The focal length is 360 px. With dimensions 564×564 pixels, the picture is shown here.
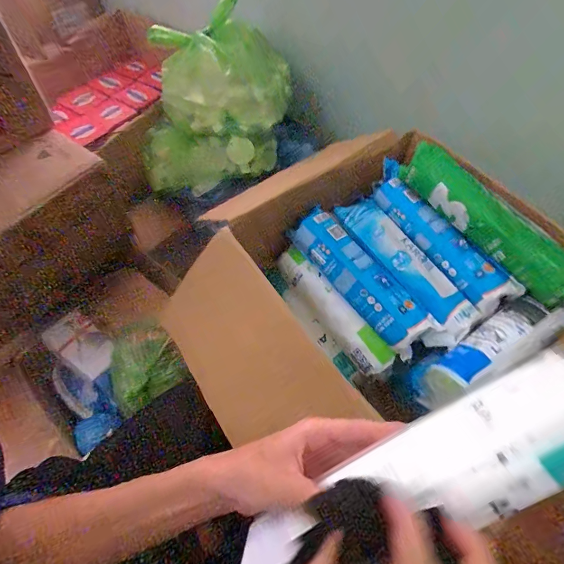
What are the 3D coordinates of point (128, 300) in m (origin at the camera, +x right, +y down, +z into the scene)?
(-0.369, 0.044, 0.857)

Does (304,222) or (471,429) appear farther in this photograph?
(304,222)

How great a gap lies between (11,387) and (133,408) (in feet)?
1.14

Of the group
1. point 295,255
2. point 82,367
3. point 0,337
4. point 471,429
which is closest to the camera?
point 471,429

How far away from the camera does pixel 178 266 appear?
87.9 centimetres

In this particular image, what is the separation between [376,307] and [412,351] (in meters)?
0.08

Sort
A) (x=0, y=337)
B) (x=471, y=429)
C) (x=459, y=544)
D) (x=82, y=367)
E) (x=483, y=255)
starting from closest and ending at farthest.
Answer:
(x=459, y=544) → (x=471, y=429) → (x=483, y=255) → (x=0, y=337) → (x=82, y=367)

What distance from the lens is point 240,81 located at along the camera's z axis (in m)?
0.81

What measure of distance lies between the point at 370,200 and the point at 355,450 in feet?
1.45

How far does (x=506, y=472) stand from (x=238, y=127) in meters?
0.84

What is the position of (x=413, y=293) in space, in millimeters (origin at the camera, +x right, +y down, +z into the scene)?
(201, 16, 547)

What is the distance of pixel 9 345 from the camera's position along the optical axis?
30.70 inches

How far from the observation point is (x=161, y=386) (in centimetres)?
69.4

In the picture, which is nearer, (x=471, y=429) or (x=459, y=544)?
(x=459, y=544)

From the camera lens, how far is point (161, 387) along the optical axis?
0.69m

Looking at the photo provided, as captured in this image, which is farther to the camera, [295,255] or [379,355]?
[295,255]

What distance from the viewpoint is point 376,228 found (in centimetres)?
58.5

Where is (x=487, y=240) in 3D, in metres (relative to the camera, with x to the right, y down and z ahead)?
(0.304, -0.062, 0.529)

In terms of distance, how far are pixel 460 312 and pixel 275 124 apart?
0.60 metres

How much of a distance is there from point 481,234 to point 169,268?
675 mm

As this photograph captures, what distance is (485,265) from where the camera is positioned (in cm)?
52.8

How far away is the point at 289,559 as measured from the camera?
0.833ft

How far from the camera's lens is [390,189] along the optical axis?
601 millimetres
